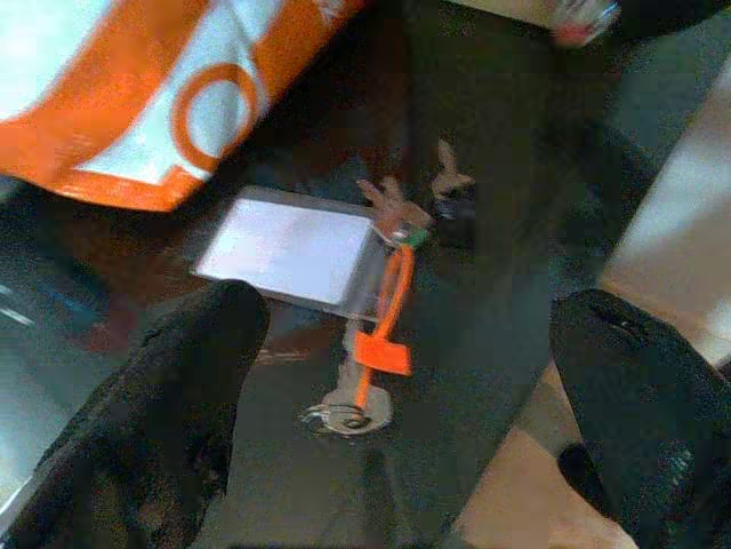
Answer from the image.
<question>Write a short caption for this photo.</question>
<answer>Two black gripper fingers hover above a dark, shiny surface scattered with small items.</answer>
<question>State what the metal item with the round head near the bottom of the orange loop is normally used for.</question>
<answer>Opening a lock</answer>
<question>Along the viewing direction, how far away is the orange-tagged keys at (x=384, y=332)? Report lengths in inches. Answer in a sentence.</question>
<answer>The depth is 8.0 inches.</answer>
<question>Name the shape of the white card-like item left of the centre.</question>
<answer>Rectangular</answer>
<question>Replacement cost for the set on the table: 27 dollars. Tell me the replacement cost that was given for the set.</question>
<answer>The replacement cost given is 27 dollars.</answer>
